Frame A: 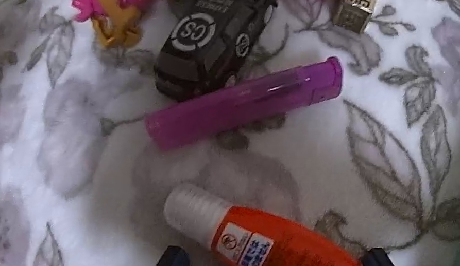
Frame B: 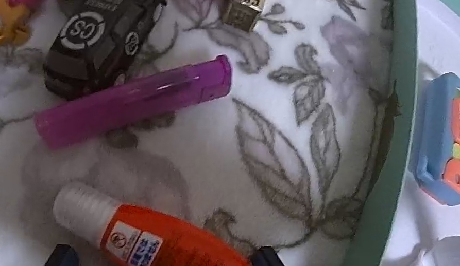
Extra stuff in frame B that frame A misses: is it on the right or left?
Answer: right
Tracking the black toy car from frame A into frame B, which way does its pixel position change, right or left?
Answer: left
